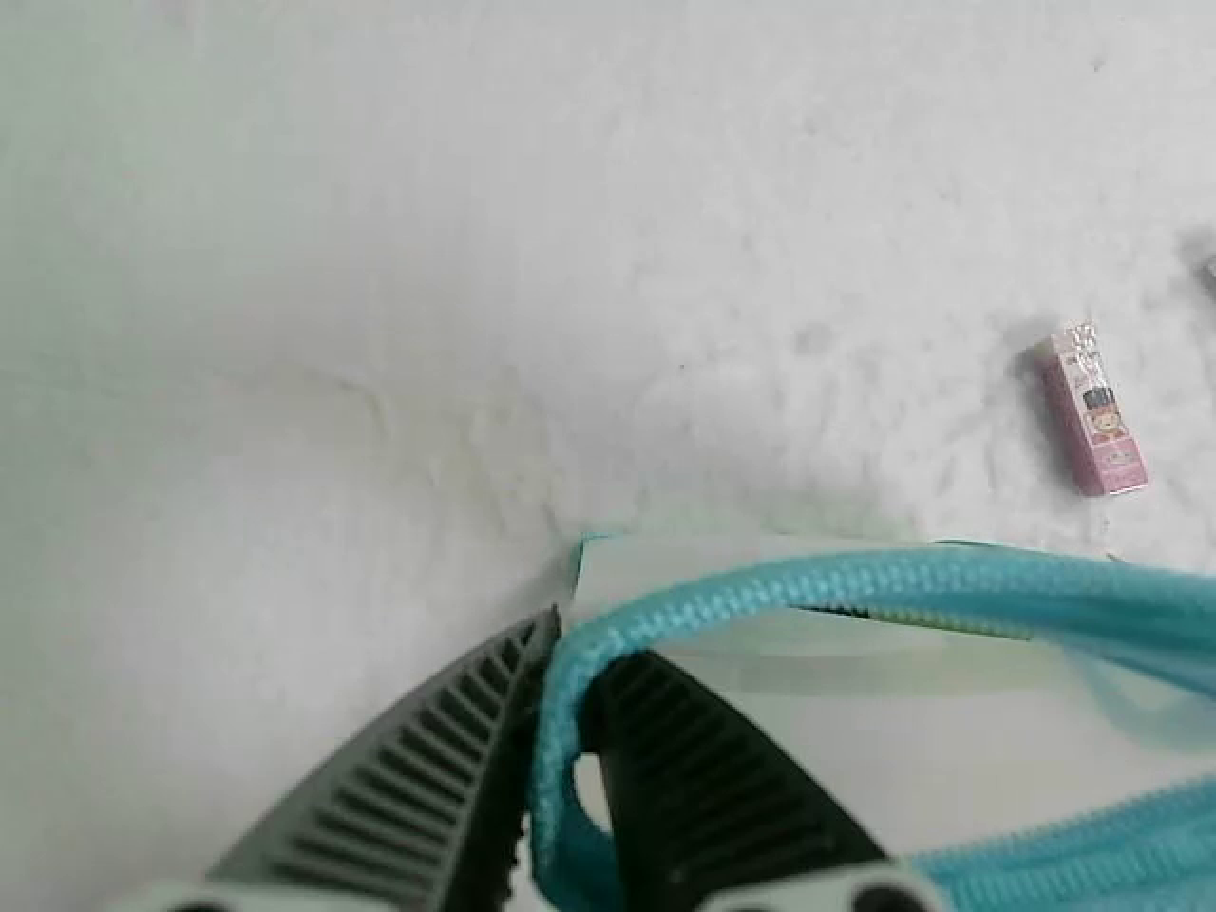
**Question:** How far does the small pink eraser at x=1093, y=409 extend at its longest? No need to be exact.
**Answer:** It's 6 cm long.

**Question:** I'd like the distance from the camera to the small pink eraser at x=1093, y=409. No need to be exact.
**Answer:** The camera is 30 cm from the small pink eraser at x=1093, y=409.

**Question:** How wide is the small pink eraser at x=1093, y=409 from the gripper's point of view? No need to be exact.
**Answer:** Around 2 cm across.

